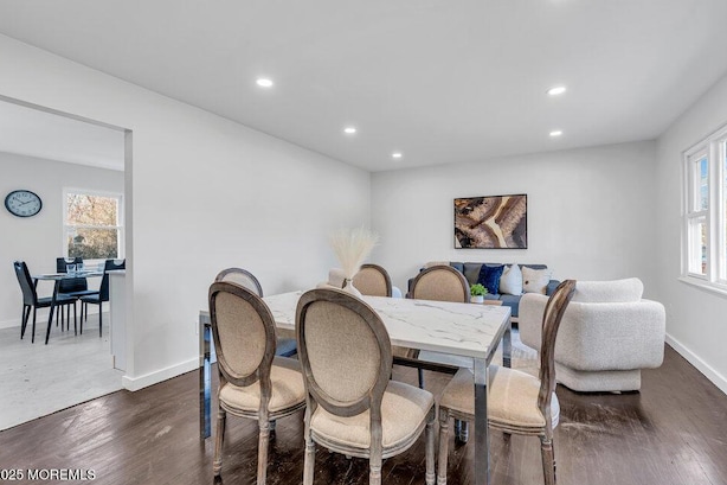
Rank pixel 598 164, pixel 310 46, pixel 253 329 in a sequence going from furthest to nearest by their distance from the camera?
pixel 598 164 → pixel 310 46 → pixel 253 329

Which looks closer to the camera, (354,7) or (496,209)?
(354,7)

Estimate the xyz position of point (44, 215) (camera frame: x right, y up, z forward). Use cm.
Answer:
(-495, 42, 556)

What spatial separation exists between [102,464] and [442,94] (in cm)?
355

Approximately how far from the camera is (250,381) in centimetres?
171

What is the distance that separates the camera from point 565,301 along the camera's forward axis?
1594 millimetres

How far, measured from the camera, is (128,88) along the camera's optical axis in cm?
297

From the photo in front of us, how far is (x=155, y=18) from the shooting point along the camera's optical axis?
2136 mm

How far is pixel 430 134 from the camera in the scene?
4495mm

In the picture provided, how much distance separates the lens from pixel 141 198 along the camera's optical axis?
3.04 metres

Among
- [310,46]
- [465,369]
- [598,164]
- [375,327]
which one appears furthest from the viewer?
[598,164]

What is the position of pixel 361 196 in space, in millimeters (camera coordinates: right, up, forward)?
(-36, 834, 6577)

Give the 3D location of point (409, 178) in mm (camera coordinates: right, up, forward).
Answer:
(811, 1143, 6530)

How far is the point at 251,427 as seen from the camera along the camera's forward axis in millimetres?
2359

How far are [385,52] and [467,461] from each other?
261 cm

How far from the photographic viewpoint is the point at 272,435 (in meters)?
2.27

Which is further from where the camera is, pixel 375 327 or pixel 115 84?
pixel 115 84

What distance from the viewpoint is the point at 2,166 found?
515 centimetres

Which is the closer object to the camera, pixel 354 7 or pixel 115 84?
pixel 354 7

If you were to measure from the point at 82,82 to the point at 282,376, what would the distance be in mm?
2645

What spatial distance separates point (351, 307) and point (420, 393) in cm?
66

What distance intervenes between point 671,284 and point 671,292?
3.8 inches

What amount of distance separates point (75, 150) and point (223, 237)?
312cm
